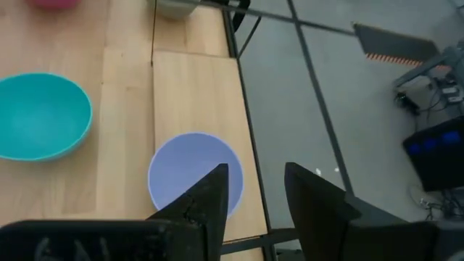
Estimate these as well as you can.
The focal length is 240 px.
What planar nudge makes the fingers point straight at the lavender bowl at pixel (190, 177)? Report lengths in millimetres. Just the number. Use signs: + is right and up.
(-87, -167)
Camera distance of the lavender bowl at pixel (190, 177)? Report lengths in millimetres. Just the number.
419
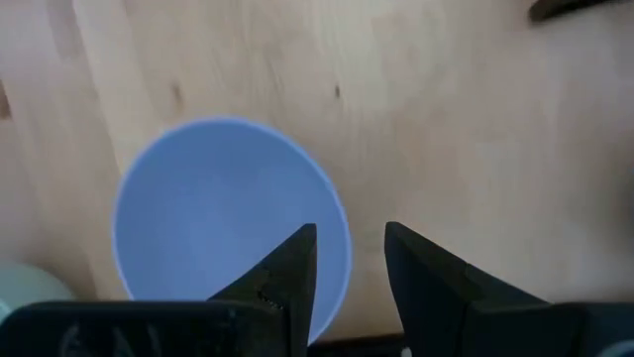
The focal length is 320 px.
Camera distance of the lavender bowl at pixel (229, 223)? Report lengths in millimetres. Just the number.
237
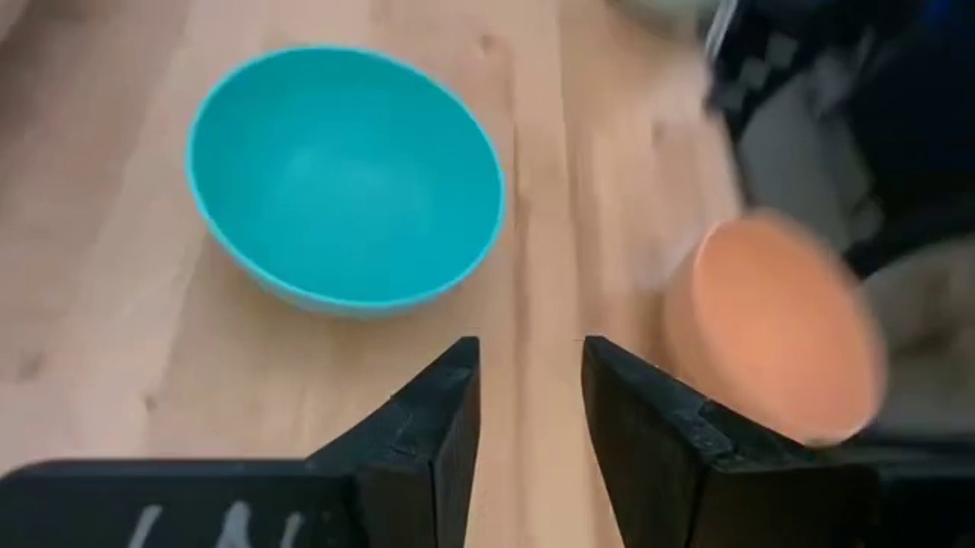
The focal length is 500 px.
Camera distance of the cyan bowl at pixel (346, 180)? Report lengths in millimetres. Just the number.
290
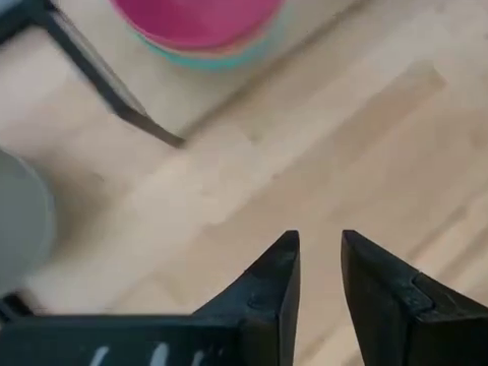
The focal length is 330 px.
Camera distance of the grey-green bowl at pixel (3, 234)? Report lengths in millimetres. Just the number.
338
